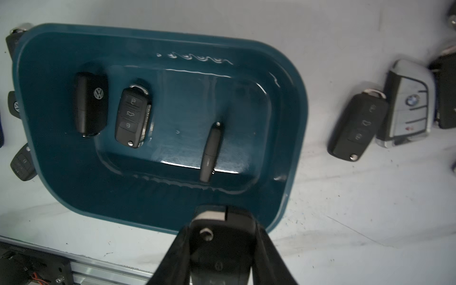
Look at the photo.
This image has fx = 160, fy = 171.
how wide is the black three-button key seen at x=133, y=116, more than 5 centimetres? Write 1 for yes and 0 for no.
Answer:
0
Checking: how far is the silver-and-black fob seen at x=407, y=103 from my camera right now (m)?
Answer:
The depth is 0.151 metres.
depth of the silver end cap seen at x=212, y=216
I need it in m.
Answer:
About 0.074 metres.
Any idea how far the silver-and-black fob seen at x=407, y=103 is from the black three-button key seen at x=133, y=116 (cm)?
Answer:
roughly 27.4 centimetres
